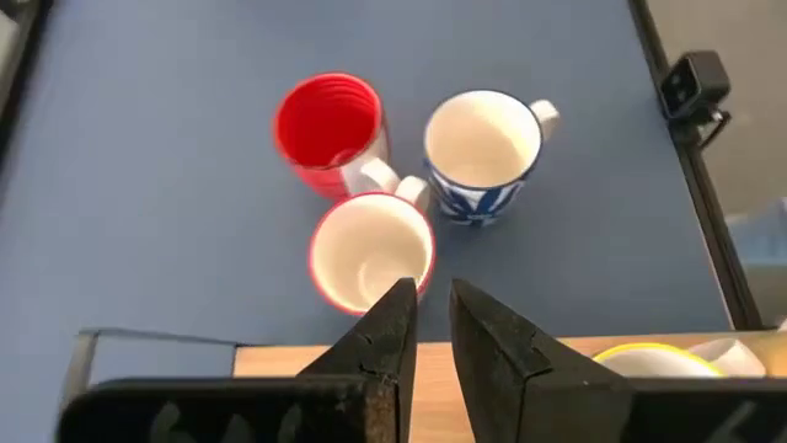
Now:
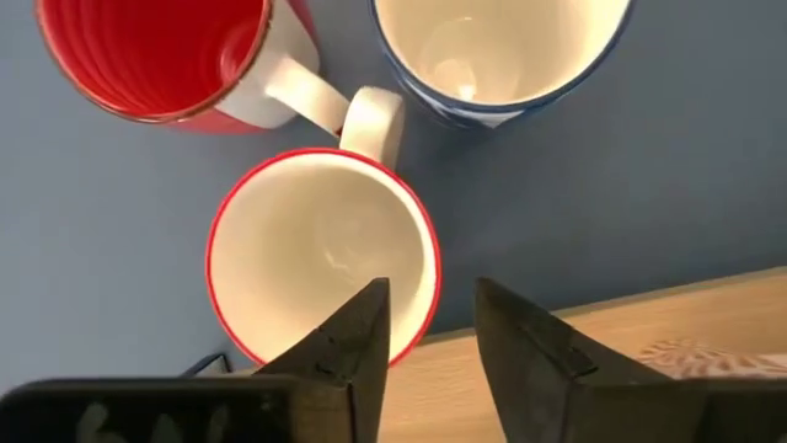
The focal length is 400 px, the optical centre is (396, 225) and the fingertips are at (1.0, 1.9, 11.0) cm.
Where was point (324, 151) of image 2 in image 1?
[387, 195]
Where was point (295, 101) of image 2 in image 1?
[376, 177]
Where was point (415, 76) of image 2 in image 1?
[438, 170]
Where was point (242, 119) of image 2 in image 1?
[342, 185]
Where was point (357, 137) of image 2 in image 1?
[403, 196]
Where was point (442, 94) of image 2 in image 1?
[450, 179]
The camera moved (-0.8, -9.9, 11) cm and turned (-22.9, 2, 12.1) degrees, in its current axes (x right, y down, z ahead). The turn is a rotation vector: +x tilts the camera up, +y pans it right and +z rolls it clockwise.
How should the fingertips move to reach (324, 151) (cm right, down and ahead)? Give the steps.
Same point in image 1: (387, 195)
Lens distortion: small
Without the rotation = (387, 195) rotated by (22.9, -2, -12.1) degrees = (346, 25)
Parallax in y = 25 − 151 = -126 px
Pixels from centre = 25 − 225 = -200 px
Depth = (focal length × move down − pixels from centre × move ahead) / parallax = (400 × (-9.9) − (-200) × 11) / (-126) = (-3960 − (-2200)) / (-126) = -1760 / (-126) = 14.0 cm
Right of the camera = (x − centre x) × depth / focal length = (324 − 396) × 14.0 / 400 = -2.5 cm
Down from the camera = (y − centre y) × depth / focal length = (151 − 225) × 14.0 / 400 = -2.6 cm
Offset = (right, down, depth) − fingertips = (-2.5, -2.6, 14.0) − (1.0, 1.9, 11.0) = (-3.5, -4.5, 3.0) cm
Would closing now pinch that exact spot? no
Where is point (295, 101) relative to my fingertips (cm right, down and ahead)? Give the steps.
Same point in image 1: (376, 177)
Lens distortion: small
Without the rotation = (376, 177) rotated by (22.9, -2, -12.1) degrees = (328, 5)
Parallax in y = 5 − 101 = -96 px
Pixels from centre = 5 − 225 = -220 px
Depth = (focal length × move down − pixels from centre × move ahead) / parallax = (400 × (-9.9) − (-220) × 11) / (-96) = (-3960 − (-2420)) / (-96) = -1540 / (-96) = 16.0 cm
Right of the camera = (x − centre x) × depth / focal length = (295 − 396) × 16.0 / 400 = -4.0 cm
Down from the camera = (y − centre y) × depth / focal length = (101 − 225) × 16.0 / 400 = -5.0 cm
Offset = (right, down, depth) − fingertips = (-4.0, -5.0, 16.0) − (1.0, 1.9, 11.0) = (-5.0, -6.9, 5.0) cm
Would closing now pinch that exact spot? no
